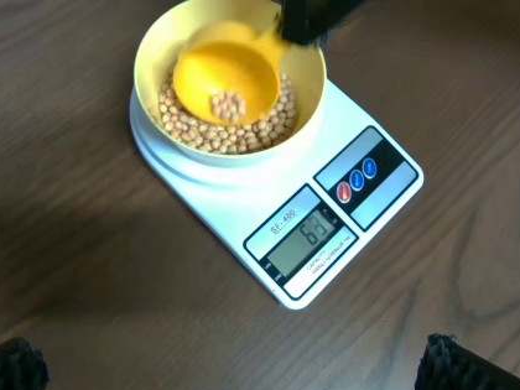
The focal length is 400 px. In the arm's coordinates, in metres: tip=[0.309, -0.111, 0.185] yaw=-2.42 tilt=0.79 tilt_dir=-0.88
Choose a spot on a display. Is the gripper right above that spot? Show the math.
Display: pixel (315, 229)
Going straight down, the gripper lands at: (223, 364)
Gap right in the image ≈ 0.064 m
Gap up in the image ≈ 0.091 m
Image right, in the arm's axes = (cos(yaw), sin(yaw)) = (cos(-2.42), sin(-2.42)) = (-0.751, -0.661)
Image up, in the arm's axes = (-sin(yaw), cos(yaw)) = (0.661, -0.751)
Move = gap right · image right + gap up · image up = 0.064 · (-0.751, -0.661) + 0.091 · (0.661, -0.751) = (0.012, -0.111) m
Target = tip + move = (0.309, -0.111) + (0.012, -0.111) = (0.321, -0.222) m
Distance to move = √(0.012² + (-0.111)²) = 0.112 m
Lined up (within 0.02 m)? 0.112 ≥ 0.02, so no
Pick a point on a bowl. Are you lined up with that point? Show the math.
Bowl: pixel (170, 43)
Going straight down, the gripper lands at: (223, 364)
Gap right in the image ≈ -0.040 m
Gap up in the image ≈ 0.209 m
Image right, in the arm's axes = (cos(yaw), sin(yaw)) = (cos(-2.42), sin(-2.42)) = (-0.751, -0.661)
Image up, in the arm's axes = (-sin(yaw), cos(yaw)) = (0.661, -0.751)
Move = gap right · image right + gap up · image up = -0.040 · (-0.751, -0.661) + 0.209 · (0.661, -0.751) = (0.168, -0.131) m
Target = tip + move = (0.309, -0.111) + (0.168, -0.131) = (0.477, -0.242) m
Distance to move = √(0.168² + (-0.131)²) = 0.213 m
Lined up (within 0.02 m)? 0.213 ≥ 0.02, so no
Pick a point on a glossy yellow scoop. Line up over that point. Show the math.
Glossy yellow scoop: pixel (229, 57)
Going straight down, the gripper lands at: (223, 364)
Gap right in the image ≈ 0.000 m
Gap up in the image ≈ 0.174 m
Image right, in the arm's axes = (cos(yaw), sin(yaw)) = (cos(-2.42), sin(-2.42)) = (-0.751, -0.661)
Image up, in the arm's axes = (-sin(yaw), cos(yaw)) = (0.661, -0.751)
Move = gap right · image right + gap up · image up = 0.000 · (-0.751, -0.661) + 0.174 · (0.661, -0.751) = (0.115, -0.131) m
Target = tip + move = (0.309, -0.111) + (0.115, -0.131) = (0.424, -0.242) m
Distance to move = √(0.115² + (-0.131)²) = 0.174 m
Lined up before the move (within 0.02 m)? 0.174 ≥ 0.02, so no
